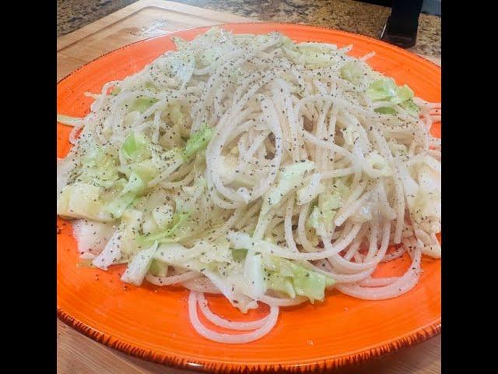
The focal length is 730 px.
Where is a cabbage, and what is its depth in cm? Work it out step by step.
Position in the image: (297, 278)
Edge pixels: (263, 262), (324, 290)
Apparent size = sqrt((324 - 263)**2 + (290 - 262)**2) = 67 px
True size ~ 4.0 cm
Distance from the camera = focal length * true size / apparent size = 730 * 4.0 / 67 = 43.6 cm
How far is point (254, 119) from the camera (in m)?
0.502
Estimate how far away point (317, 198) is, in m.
0.471
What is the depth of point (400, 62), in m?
0.627
